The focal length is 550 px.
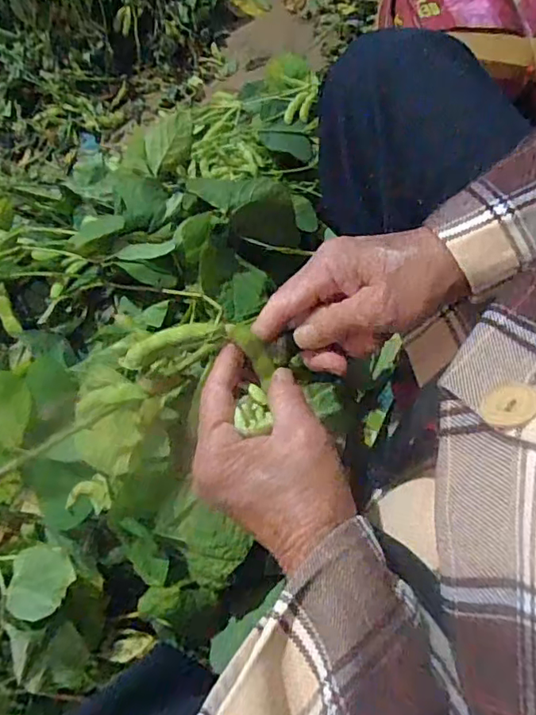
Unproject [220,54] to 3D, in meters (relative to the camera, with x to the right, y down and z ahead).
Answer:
(-0.098, -0.612, 1.019)

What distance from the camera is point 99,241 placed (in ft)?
1.30

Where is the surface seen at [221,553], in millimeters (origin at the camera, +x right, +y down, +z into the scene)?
(-29, 117, 365)

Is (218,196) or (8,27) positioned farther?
(8,27)

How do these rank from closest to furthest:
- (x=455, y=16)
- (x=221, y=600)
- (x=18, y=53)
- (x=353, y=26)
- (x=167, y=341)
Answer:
1. (x=167, y=341)
2. (x=221, y=600)
3. (x=455, y=16)
4. (x=18, y=53)
5. (x=353, y=26)

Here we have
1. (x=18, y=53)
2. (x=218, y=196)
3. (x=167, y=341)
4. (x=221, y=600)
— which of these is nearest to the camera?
(x=167, y=341)

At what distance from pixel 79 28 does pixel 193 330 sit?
854mm

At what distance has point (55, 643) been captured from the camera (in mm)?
383

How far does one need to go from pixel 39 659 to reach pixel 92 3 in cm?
96.9

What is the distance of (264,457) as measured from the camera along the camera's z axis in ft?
0.95

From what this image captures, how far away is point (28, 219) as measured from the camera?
0.47 metres

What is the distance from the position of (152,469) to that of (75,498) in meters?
0.07

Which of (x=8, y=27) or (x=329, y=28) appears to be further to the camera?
(x=329, y=28)

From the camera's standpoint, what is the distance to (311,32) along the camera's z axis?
107.8 centimetres

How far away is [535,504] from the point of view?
0.599 ft

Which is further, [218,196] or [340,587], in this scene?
[218,196]

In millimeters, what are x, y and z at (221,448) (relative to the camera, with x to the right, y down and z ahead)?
(-25, 44, 293)

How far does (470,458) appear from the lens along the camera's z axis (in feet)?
0.69

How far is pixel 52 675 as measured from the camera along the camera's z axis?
1.286ft

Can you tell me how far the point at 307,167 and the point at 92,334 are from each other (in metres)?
0.53

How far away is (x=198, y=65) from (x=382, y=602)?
1.02 m

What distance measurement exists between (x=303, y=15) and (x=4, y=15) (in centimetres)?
60.2

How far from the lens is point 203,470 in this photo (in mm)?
289
